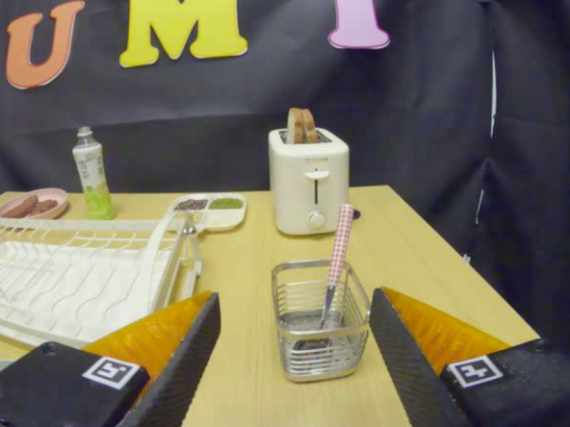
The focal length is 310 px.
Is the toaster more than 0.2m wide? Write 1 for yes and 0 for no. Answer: 0
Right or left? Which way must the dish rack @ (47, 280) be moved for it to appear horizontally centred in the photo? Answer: right
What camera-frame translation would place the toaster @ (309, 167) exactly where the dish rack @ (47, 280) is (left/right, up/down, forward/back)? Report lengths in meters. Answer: 0.357m left; 0.176m down; 0.165m back
